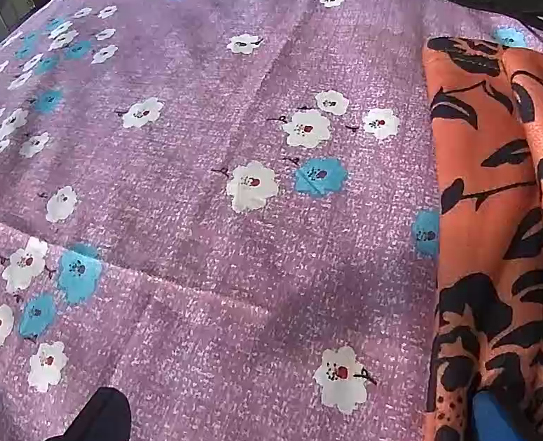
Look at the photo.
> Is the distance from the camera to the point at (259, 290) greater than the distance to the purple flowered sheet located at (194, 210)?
No
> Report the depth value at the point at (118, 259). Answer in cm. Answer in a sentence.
The distance between the lens and the point at (118, 259) is 16.8 cm.
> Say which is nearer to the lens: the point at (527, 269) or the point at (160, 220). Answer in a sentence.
Between the point at (527, 269) and the point at (160, 220), the one closer to the camera is the point at (527, 269).
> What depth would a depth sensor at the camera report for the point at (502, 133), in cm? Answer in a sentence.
The distance from the camera to the point at (502, 133) is 14.5 cm.
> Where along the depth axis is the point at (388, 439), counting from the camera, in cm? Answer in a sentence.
The z-distance from the camera to the point at (388, 439) is 11.7 cm.
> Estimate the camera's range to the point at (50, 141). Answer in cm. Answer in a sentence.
Measured from the camera, the point at (50, 141) is 22.4 cm away.
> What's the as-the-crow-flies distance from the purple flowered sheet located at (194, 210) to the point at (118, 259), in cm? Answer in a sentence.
The 3D distance between the purple flowered sheet located at (194, 210) and the point at (118, 259) comes to 3.8 cm.
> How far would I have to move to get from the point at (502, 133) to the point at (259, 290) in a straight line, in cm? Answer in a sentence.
The Euclidean distance from the point at (502, 133) to the point at (259, 290) measures 11.0 cm.
